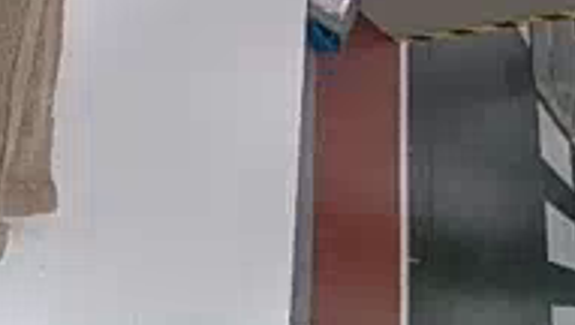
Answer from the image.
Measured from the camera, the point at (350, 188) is 2635mm away.
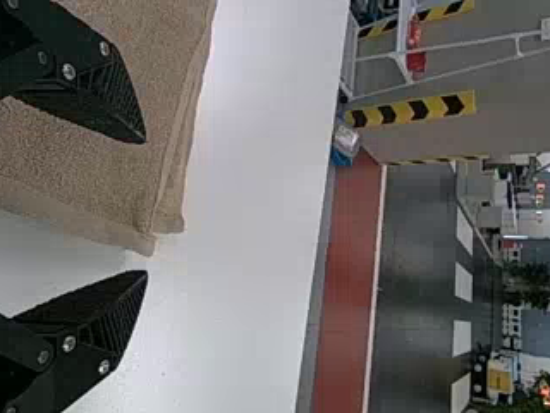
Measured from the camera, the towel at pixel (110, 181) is 247mm away.
